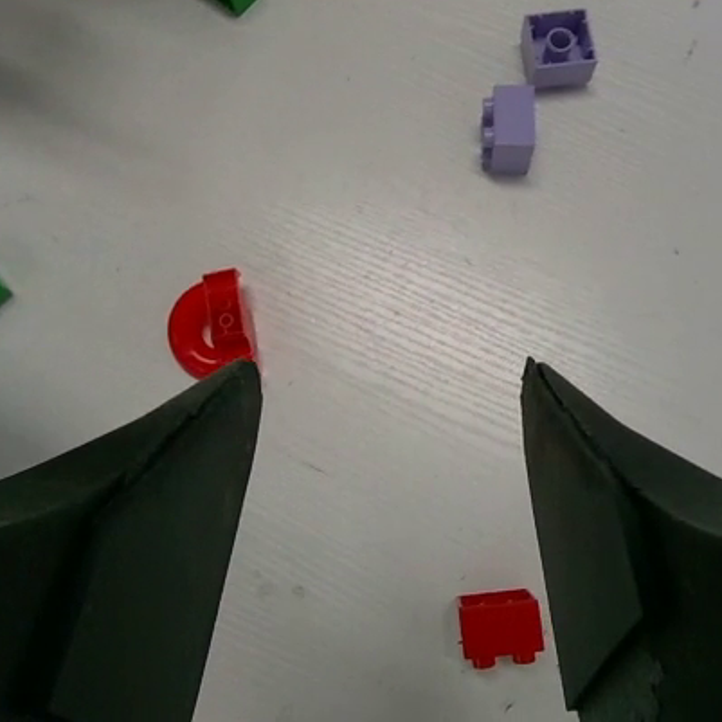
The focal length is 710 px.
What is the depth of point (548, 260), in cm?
34.3
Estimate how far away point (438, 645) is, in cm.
29.9
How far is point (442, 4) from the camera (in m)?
0.38
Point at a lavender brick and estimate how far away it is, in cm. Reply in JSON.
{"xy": [510, 110], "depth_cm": 33.0}
